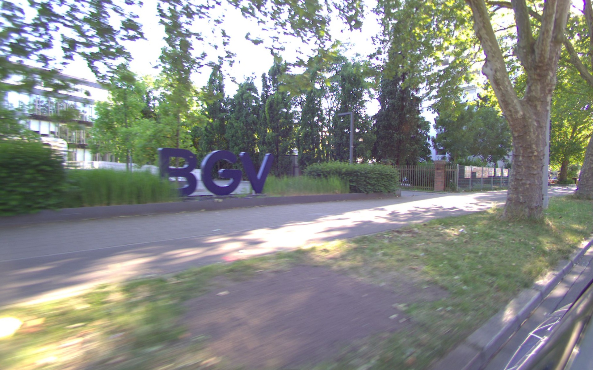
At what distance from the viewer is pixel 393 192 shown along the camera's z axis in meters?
15.8

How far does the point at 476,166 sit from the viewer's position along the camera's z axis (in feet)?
78.6

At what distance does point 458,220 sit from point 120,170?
924 centimetres

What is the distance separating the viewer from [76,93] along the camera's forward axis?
7773 millimetres

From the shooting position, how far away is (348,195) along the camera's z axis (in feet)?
45.6

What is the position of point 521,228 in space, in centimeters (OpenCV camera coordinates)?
(551, 110, 739)

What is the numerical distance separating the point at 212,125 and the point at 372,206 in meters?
26.4

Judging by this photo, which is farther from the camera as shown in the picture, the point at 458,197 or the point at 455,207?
the point at 458,197

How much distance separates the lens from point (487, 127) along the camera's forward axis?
3234 cm

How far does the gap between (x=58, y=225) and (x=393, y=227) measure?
24.3 ft

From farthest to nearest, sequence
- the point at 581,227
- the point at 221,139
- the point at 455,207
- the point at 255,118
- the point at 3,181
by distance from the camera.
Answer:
1. the point at 221,139
2. the point at 255,118
3. the point at 455,207
4. the point at 581,227
5. the point at 3,181

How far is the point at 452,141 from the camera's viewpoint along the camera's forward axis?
26433mm

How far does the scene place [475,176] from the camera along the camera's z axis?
26727 millimetres

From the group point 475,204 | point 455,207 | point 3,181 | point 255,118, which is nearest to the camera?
point 3,181

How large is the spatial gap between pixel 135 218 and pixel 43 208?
1891mm

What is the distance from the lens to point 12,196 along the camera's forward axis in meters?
6.35

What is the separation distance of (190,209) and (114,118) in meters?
13.4

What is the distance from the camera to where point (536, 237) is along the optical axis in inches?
266

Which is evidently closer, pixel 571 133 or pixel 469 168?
pixel 469 168

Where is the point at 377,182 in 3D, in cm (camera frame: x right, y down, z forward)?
(417, 5, 1511)

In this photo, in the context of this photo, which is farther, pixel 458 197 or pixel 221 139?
pixel 221 139

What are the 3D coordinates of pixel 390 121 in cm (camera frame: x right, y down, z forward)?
(840, -492, 2617)

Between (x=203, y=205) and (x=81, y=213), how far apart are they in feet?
10.1
